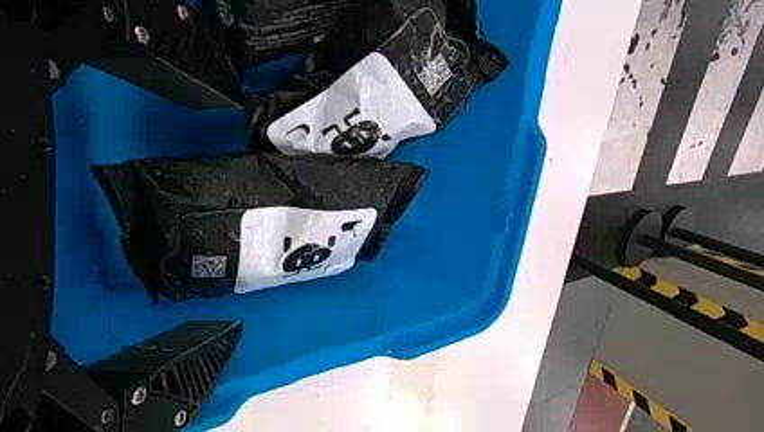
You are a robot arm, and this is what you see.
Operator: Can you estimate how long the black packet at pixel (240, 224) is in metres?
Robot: ~0.122 meters
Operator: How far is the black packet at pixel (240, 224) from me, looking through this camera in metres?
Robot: ~0.166 meters
